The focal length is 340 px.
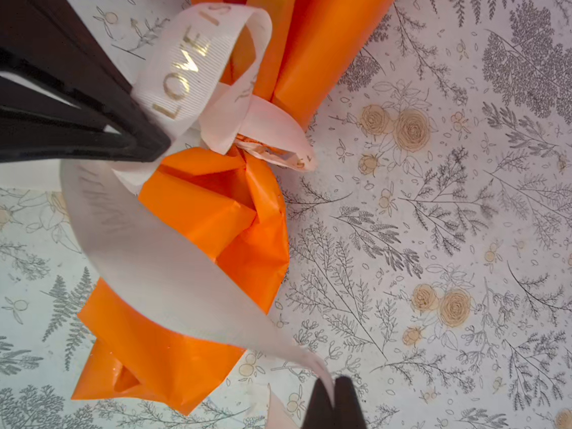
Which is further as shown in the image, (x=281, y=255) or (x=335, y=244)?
(x=335, y=244)

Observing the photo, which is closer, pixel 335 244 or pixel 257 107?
pixel 257 107

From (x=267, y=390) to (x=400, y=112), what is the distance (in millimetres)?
277

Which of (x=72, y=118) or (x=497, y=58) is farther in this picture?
(x=497, y=58)

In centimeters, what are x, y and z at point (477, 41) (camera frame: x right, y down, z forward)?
(19.5, -16.6, 31.9)

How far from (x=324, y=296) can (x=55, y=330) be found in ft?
0.712

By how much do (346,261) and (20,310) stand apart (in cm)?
26.2

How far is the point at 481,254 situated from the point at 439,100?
161 mm

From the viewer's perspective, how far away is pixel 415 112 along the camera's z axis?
1.046 ft

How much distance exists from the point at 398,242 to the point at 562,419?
0.317 m

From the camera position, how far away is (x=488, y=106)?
0.328m

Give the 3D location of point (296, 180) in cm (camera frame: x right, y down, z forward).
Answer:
(1.2, -2.9, 31.1)

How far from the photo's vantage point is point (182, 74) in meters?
0.141

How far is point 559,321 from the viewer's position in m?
0.369

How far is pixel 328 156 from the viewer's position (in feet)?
1.025

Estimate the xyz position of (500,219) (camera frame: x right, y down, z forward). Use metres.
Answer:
(0.236, 0.005, 0.344)

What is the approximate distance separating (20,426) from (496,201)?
46.4 centimetres

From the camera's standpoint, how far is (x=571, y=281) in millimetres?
366

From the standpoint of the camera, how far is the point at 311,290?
324mm

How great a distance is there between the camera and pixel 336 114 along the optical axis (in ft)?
1.014

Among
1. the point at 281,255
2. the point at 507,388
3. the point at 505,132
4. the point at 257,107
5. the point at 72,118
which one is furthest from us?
the point at 507,388

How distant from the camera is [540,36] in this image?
32.8cm

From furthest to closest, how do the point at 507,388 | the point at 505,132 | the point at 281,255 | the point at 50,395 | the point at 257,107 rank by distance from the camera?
the point at 507,388 > the point at 505,132 > the point at 50,395 > the point at 281,255 > the point at 257,107
